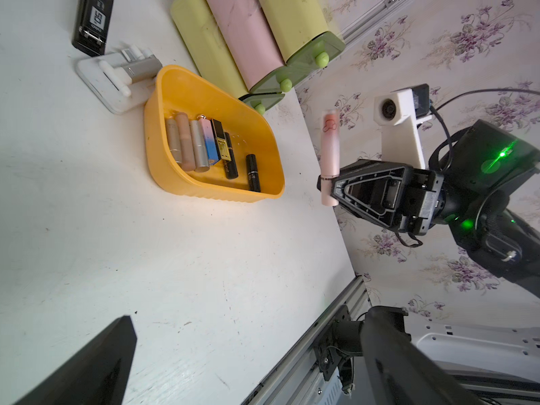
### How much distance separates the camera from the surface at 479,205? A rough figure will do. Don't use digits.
twenty-seven centimetres

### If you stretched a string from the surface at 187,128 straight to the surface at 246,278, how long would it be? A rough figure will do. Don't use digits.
twenty-four centimetres

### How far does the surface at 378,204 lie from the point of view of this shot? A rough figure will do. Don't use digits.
twenty-five centimetres

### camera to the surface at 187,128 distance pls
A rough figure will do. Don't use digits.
thirty-three centimetres

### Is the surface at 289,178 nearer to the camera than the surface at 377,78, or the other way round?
the surface at 289,178

